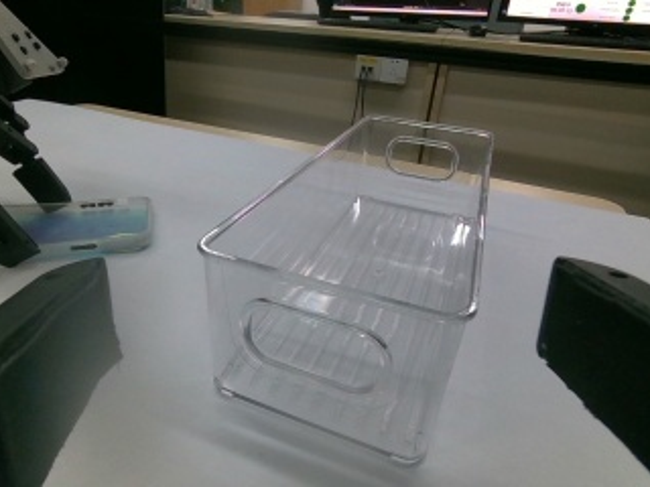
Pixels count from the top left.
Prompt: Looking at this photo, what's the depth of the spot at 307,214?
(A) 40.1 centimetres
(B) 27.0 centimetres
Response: (B)

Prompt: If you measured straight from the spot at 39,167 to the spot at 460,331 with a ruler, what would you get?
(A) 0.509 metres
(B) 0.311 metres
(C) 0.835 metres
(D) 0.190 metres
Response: (B)

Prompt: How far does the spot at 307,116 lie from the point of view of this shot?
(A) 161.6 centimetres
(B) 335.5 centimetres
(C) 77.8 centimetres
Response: (A)

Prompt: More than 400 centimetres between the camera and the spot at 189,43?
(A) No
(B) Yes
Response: (A)

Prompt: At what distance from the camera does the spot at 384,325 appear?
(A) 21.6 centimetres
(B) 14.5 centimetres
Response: (B)

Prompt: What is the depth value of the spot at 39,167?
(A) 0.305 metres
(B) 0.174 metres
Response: (A)

